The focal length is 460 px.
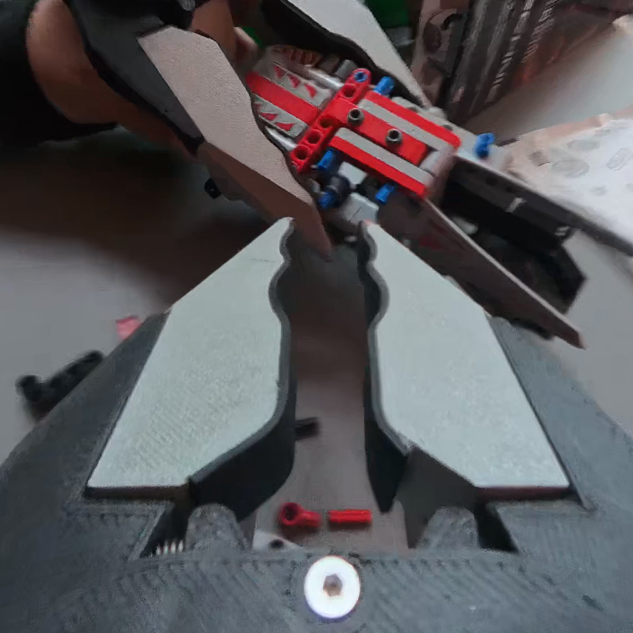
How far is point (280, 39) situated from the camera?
18.9 cm

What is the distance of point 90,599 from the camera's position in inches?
2.09

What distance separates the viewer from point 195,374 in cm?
8.3

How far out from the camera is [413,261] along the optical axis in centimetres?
11.1

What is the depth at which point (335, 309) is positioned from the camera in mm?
227

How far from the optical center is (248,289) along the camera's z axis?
0.337ft

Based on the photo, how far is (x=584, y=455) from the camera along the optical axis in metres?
0.070

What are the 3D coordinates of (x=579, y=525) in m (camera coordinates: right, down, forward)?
(0.034, 0.026, 0.062)

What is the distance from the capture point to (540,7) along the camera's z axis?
0.263m

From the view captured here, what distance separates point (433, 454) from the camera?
0.070 metres

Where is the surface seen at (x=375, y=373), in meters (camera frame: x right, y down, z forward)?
(0.011, 0.009, 0.083)
